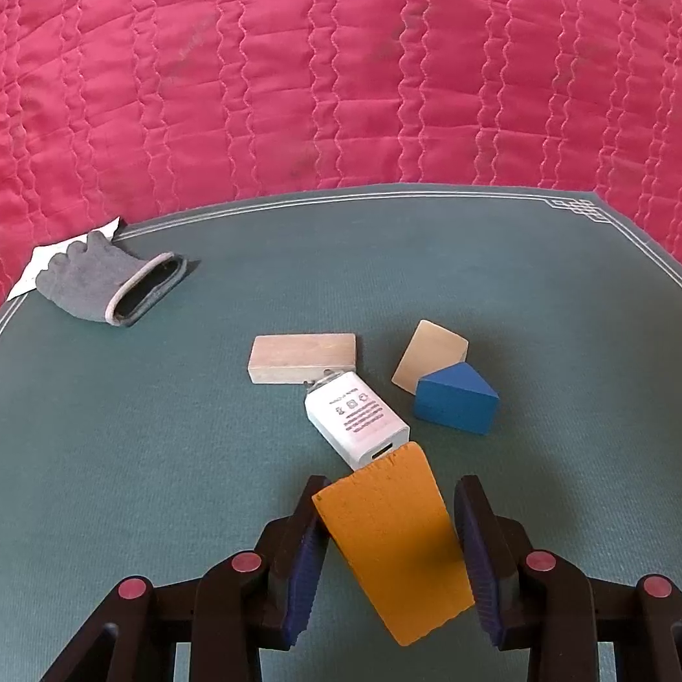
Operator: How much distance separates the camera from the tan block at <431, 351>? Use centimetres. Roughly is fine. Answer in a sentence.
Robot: Relative to the camera, the tan block at <431, 351> sits at a depth of 21 centimetres.
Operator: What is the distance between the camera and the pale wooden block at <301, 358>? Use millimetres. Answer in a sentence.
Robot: From the viewpoint of this photo, the pale wooden block at <301, 358> is 213 millimetres away.
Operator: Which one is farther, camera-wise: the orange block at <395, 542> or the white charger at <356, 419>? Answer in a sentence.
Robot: In this photo, of the orange block at <395, 542> and the white charger at <356, 419>, the more distant one is the white charger.
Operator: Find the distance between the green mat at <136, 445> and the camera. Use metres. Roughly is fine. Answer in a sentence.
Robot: The estimated depth of the green mat at <136, 445> from the camera is 0.18 metres.
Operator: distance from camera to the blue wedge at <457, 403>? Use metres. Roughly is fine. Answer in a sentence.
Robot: In this image, the depth of the blue wedge at <457, 403> is roughly 0.19 metres.
